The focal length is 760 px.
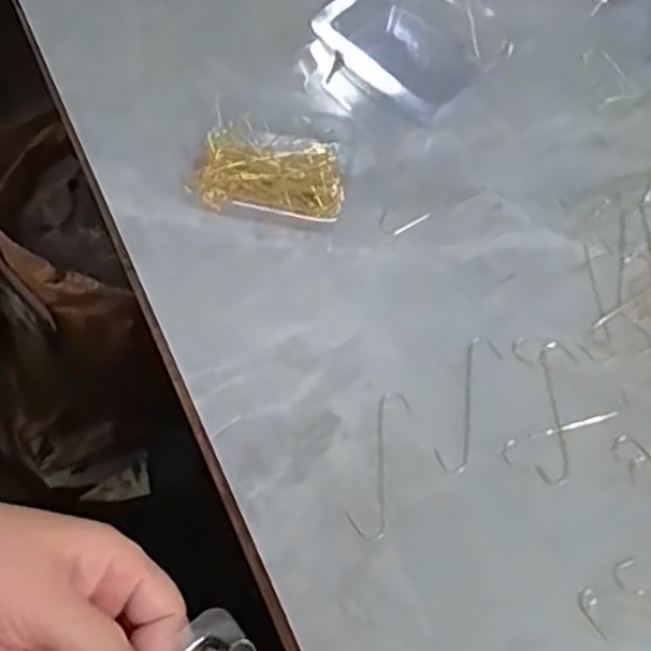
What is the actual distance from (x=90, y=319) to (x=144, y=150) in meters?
0.37

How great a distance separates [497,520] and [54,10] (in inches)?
13.73

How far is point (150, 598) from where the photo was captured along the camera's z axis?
0.997ft

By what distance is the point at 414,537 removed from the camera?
315 millimetres

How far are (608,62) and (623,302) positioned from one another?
5.72 inches

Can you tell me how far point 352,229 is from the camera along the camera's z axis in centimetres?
37.0

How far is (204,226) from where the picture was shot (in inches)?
14.33

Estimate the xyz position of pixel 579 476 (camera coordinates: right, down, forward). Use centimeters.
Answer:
(10.3, 6.2, 33.1)

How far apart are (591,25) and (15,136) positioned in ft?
1.92

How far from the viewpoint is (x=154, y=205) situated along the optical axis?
14.34 inches

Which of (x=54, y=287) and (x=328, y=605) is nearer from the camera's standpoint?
(x=328, y=605)

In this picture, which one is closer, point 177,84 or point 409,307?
point 409,307

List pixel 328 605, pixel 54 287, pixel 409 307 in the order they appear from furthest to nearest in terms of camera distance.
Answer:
pixel 54 287
pixel 409 307
pixel 328 605

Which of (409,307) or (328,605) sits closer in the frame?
(328,605)

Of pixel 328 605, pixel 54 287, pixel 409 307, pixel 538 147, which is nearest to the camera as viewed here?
pixel 328 605

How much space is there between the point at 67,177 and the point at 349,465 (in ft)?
1.79

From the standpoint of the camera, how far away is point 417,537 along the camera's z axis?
0.32 m

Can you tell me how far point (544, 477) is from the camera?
13.00 inches

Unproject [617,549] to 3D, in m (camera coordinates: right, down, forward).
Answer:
(0.114, 0.089, 0.321)

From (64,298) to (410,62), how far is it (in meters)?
0.42

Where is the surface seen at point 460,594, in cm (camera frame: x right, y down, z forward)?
(5.1, 10.4, 30.8)

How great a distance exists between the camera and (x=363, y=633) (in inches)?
11.75

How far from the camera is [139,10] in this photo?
41.5 centimetres
